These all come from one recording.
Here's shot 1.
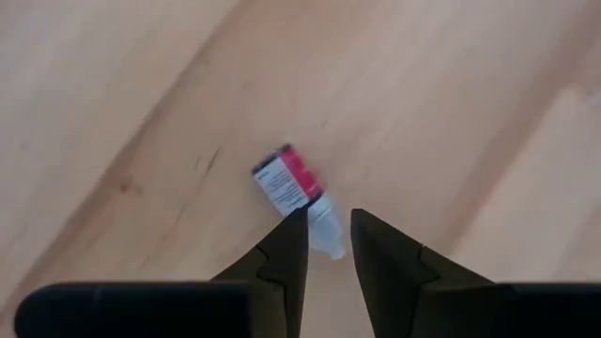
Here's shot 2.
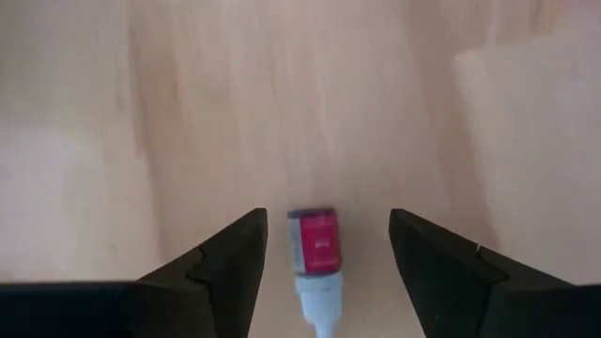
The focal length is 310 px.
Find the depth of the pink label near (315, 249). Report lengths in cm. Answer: 11.4
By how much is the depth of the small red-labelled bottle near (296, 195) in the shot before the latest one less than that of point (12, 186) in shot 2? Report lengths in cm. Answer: 3.3
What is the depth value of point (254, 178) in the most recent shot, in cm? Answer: 13.3
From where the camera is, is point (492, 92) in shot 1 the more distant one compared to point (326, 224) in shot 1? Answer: yes
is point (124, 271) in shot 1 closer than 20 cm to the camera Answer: yes
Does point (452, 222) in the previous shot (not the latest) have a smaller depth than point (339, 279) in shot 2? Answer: no
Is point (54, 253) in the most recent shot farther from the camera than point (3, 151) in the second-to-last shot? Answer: yes
